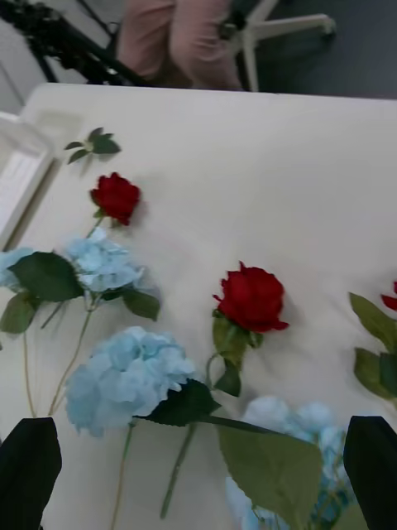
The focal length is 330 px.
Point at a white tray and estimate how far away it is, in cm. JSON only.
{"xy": [24, 157], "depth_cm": 88.0}
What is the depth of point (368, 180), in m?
0.37
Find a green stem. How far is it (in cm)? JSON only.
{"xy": [163, 514], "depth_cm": 37.8}
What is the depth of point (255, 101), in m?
0.50
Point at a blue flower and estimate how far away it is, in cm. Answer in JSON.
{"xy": [120, 378], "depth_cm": 35.7}
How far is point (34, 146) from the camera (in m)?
0.84
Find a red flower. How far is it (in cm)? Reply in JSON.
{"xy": [252, 299], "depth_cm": 33.6}
